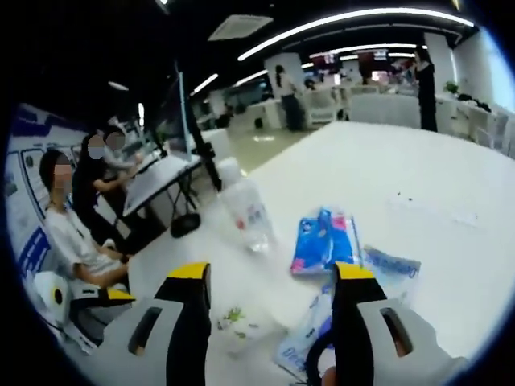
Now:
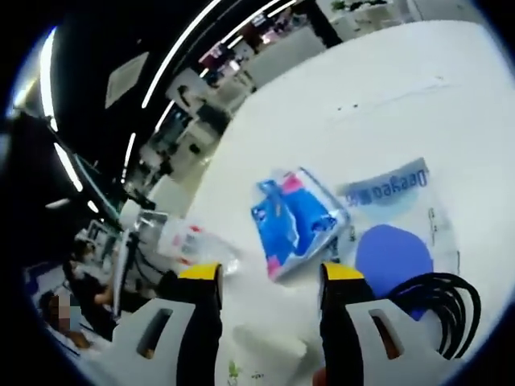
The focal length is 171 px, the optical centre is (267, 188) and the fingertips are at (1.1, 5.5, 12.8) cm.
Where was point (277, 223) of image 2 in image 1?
[317, 240]
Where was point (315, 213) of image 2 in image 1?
[345, 251]
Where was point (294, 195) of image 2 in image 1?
[337, 232]
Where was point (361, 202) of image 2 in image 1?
[373, 262]
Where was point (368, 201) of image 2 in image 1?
[377, 265]
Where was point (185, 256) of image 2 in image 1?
[247, 222]
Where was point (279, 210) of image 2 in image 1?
[324, 234]
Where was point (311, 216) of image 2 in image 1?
[341, 251]
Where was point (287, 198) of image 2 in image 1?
[333, 230]
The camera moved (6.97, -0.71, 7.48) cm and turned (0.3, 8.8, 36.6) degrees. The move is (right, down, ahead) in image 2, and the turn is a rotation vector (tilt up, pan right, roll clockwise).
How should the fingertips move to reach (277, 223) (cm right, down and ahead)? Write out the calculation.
Same point in image 1: (317, 240)
Lens distortion: too large to triangulate
Estimated depth ≈ 21.4 cm
Right of the camera = (x − centre x) × depth ÷ focal length = (277 − 267) × 21.4 ÷ 171 = 1.3 cm
Down from the camera = (y − centre y) × depth ÷ focal length = (223 − 188) × 21.4 ÷ 171 = 4.4 cm
Offset = (right, down, depth) − fingertips = (1.3, 4.4, 21.4) − (1.1, 5.5, 12.8) = (0.2, -1.1, 8.6) cm
Would the fingertips close on that exact spot? no
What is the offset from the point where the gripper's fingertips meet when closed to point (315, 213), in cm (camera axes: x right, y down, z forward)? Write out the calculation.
Same point in image 1: (345, 251)
Lens distortion: too large to triangulate
Estimated depth ≈ 17.4 cm
Right of the camera ≈ 5.1 cm
Down from the camera ≈ 2.7 cm
Offset = (right, down, depth) − fingertips = (5.1, 2.7, 17.4) − (1.1, 5.5, 12.8) = (4.0, -2.8, 4.6) cm
Would the fingertips close on that exact spot? no
